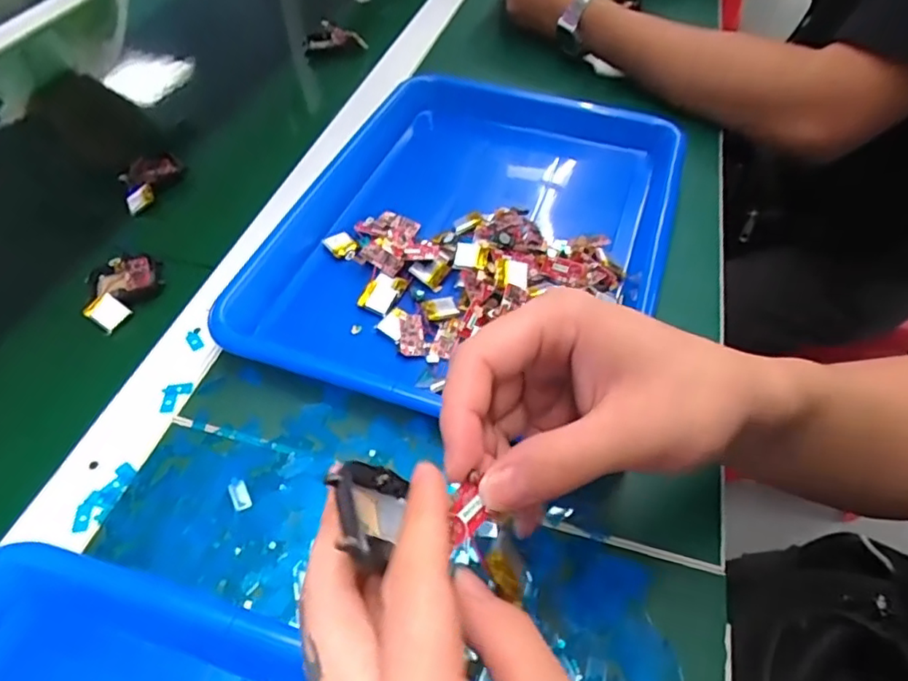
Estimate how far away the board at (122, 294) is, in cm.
39.2
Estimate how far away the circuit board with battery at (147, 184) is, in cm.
46.7
